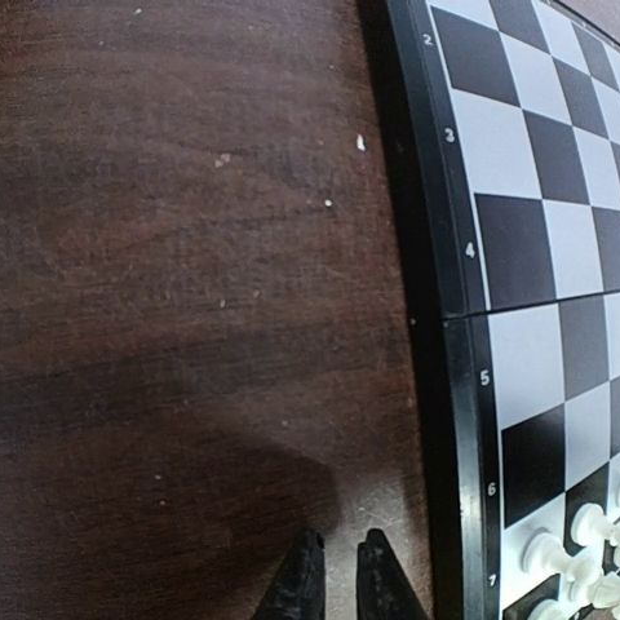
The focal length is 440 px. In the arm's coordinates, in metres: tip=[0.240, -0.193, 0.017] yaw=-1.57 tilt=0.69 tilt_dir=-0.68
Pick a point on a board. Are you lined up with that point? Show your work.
Board: pixel (559, 258)
Spot straight below the gripper: (323, 534)
Error right in the picture ≈ 0.073 m
Error up in the picture ≈ 0.077 m
Picture right, in the arm's axes = (cos(yaw), sin(yaw)) = (cos(-1.57), sin(-1.57)) = (0.001, -1.000)
Picture up, in the arm's axes = (-sin(yaw), cos(yaw)) = (1.000, 0.001)
Move = error right × picture right + error up × picture up = 0.073 × (0.001, -1.000) + 0.077 × (1.000, 0.001) = (0.077, -0.073) m
Goal = tip + move = (0.240, -0.193) + (0.077, -0.073) = (0.317, -0.266) m
Length of the move = √(0.077² + (-0.073)²) = 0.106 m
Lined up (within 0.02 m)? 0.106 ≥ 0.02, so no
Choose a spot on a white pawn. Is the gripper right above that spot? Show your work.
White pawn: pixel (593, 528)
Spot straight below the gripper: (323, 534)
Error right in the picture ≈ 0.099 m
Error up in the picture ≈ -0.018 m
Picture right, in the arm's axes = (cos(yaw), sin(yaw)) = (cos(-1.57), sin(-1.57)) = (0.001, -1.000)
Picture up, in the arm's axes = (-sin(yaw), cos(yaw)) = (1.000, 0.001)
Move = error right × picture right + error up × picture up = 0.099 × (0.001, -1.000) + (-0.018) × (1.000, 0.001) = (-0.018, -0.099) m
Goal = tip + move = (0.240, -0.193) + (-0.018, -0.099) = (0.222, -0.292) m
Length of the move = √((-0.018)² + (-0.099)²) = 0.101 m
Lined up (within 0.02 m)? 0.101 ≥ 0.02, so no
